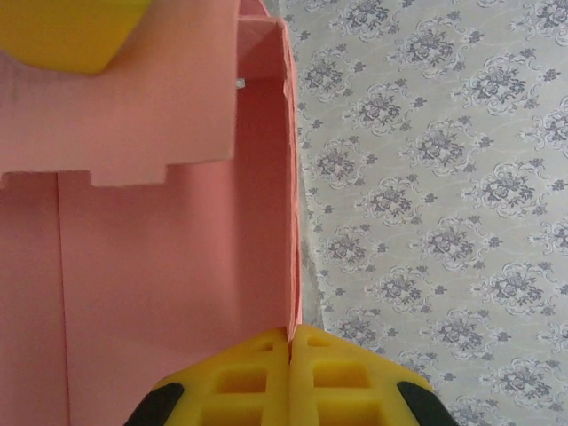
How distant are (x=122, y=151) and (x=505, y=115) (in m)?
0.424

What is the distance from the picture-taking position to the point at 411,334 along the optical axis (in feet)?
1.486

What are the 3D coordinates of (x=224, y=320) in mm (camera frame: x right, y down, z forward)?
(-22, 39, 125)

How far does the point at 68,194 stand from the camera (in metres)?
0.127

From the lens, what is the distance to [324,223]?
1.571ft

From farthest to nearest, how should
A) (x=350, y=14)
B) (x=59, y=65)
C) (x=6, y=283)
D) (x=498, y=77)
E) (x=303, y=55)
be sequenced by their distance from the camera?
(x=303, y=55), (x=350, y=14), (x=498, y=77), (x=6, y=283), (x=59, y=65)

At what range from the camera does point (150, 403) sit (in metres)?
0.059

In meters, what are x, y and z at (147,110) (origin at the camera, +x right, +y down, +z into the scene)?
(-0.030, -0.022, 0.074)

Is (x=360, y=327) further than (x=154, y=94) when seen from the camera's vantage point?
Yes

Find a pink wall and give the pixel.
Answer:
[291,222]

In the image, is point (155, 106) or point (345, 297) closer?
point (155, 106)

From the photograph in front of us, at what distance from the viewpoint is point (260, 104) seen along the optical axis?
0.115m

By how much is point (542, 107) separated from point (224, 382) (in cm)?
43.7

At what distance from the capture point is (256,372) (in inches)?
2.82

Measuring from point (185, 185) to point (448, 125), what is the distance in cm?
37.3

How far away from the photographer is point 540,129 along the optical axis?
369 mm

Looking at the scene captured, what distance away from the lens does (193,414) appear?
5.6 centimetres

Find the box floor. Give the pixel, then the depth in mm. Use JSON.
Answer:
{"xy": [160, 293], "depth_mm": 128}

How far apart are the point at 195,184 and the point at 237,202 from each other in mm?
16
